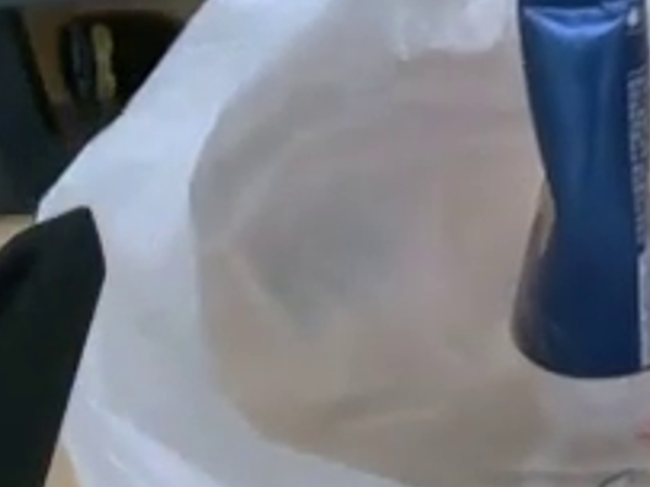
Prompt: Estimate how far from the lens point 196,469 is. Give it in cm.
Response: 20.0

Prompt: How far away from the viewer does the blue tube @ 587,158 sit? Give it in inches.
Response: 10.9

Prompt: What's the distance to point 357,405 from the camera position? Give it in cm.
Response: 33.9

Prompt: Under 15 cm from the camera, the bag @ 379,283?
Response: no

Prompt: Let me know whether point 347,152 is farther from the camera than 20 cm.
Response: yes

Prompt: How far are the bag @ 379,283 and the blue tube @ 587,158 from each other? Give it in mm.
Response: 108

